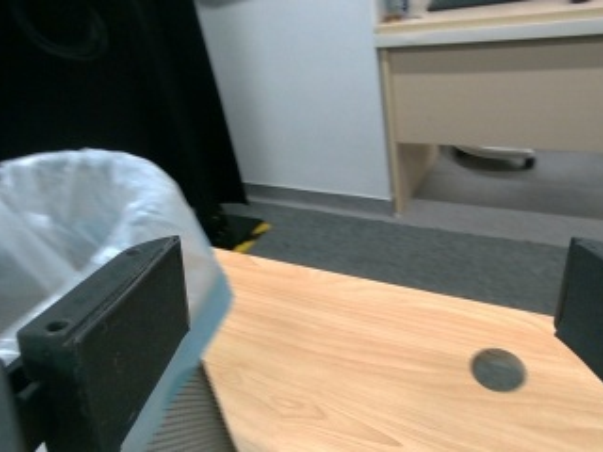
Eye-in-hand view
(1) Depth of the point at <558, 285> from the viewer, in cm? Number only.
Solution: 120.9
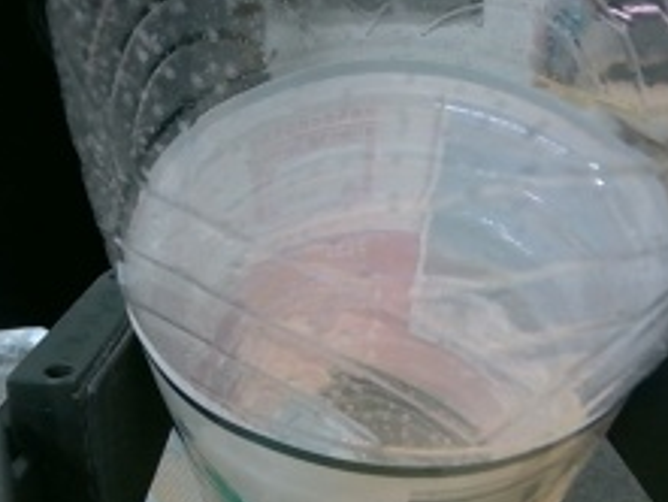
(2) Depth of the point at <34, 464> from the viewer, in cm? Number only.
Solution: 7.0
